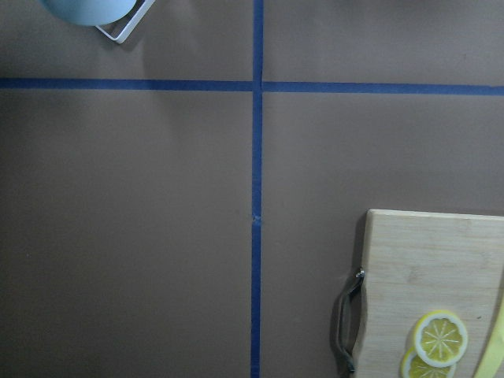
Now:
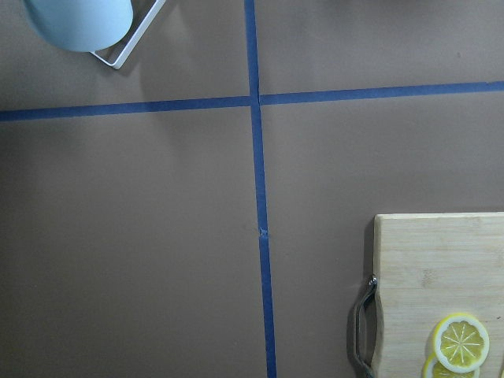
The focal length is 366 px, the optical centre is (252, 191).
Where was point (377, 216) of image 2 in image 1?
[370, 210]
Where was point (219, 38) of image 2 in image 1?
[225, 20]
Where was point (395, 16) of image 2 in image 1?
[405, 12]
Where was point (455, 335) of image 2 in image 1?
[435, 331]
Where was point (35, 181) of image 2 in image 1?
[31, 152]
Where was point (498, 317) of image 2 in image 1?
[479, 317]
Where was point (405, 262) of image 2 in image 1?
[393, 258]
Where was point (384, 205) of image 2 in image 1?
[378, 200]
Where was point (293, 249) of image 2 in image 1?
[284, 237]
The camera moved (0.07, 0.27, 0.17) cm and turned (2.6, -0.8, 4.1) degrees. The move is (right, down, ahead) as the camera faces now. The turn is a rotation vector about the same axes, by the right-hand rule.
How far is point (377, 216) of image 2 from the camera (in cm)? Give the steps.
Same point in image 1: (370, 210)
Lens distortion: small
With the camera's turn undone = (370, 210) rotated by (-2.6, 0.8, -4.1) degrees = (378, 218)
Shift in y = 218 - 216 = 2 px, too small to triangulate
Estimated depth: about 37.1 cm
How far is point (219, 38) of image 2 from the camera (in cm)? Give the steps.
Same point in image 1: (225, 20)
Lens distortion: small
With the camera's turn undone = (225, 20) rotated by (-2.6, 0.8, -4.1) degrees = (219, 42)
Shift in y = 42 - 38 = 4 px, too small to triangulate
Estimated depth: about 36.4 cm
